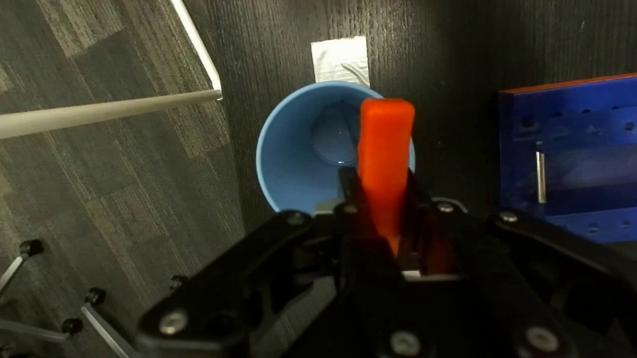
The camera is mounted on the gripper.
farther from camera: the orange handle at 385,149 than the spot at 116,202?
No
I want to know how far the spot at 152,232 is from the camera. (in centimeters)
I'd estimate 138.9 cm.
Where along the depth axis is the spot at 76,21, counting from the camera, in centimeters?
Estimated at 122.3 cm.
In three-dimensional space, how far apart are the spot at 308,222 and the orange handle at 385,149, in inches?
About 1.7 in.
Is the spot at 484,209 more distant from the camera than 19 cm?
Yes
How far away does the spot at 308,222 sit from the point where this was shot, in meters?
About 0.118 m from the camera.
